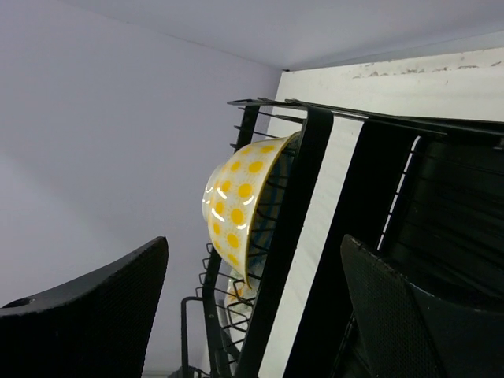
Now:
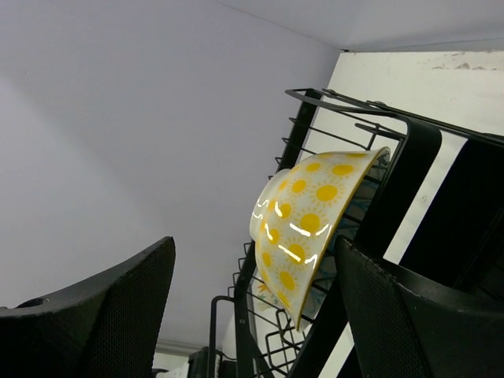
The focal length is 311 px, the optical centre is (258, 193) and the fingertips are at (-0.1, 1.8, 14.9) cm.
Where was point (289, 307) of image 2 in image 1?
[237, 264]
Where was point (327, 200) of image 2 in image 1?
[256, 171]
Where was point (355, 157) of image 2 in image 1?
[277, 140]
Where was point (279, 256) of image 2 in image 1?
[225, 222]
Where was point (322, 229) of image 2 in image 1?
[253, 193]
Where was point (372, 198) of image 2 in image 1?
[290, 167]
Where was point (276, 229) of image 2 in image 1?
[221, 201]
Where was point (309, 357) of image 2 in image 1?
[261, 311]
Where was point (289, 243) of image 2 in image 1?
[231, 210]
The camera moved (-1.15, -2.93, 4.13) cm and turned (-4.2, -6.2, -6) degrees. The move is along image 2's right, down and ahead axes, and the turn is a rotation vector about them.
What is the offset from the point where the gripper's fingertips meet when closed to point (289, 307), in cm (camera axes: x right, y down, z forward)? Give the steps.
Same point in image 1: (237, 264)
Lens distortion: small
Without the rotation = (237, 264) rotated by (4.2, 6.2, 6) degrees = (265, 239)
Parallax in y = 239 - 307 = -68 px
Pixels from centre = 239 - 193 = 46 px
Depth = (focal length * move down - pixels from centre * move ahead) / parallax = (311 * (-2.93) - 46 * 4.13) / (-68) = (-911.23 - 189.98) / (-68) = -1101.21 / (-68) = 16.2 cm
Right of the camera = (x - centre x) * depth / focal length = (289 - 258) * 16.2 / 311 = 1.6 cm
Down from the camera = (y - centre y) * depth / focal length = (307 - 193) * 16.2 / 311 = 5.9 cm
Offset = (right, down, depth) - fingertips = (1.6, 5.9, 16.2) - (-0.1, 1.8, 14.9) = (1.7, 4.1, 1.3) cm
Would closing now pinch that exact spot? no
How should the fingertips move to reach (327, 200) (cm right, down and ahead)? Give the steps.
Same point in image 1: (256, 171)
Lens distortion: small
Without the rotation = (256, 171) rotated by (4.2, 6.2, 6) degrees = (293, 149)
Parallax in y = 149 - 200 = -51 px
Pixels from centre = 149 - 193 = -44 px
Depth = (focal length * move down - pixels from centre * move ahead) / parallax = (311 * (-2.93) - (-44) * 4.13) / (-51) = (-911.23 - (-181.72)) / (-51) = -729.51 / (-51) = 14.3 cm
Right of the camera = (x - centre x) * depth / focal length = (327 - 258) * 14.3 / 311 = 3.2 cm
Down from the camera = (y - centre y) * depth / focal length = (200 - 193) * 14.3 / 311 = 0.3 cm
Offset = (right, down, depth) - fingertips = (3.2, 0.3, 14.3) - (-0.1, 1.8, 14.9) = (3.3, -1.5, -0.6) cm
Would closing now pinch that exact spot? maybe
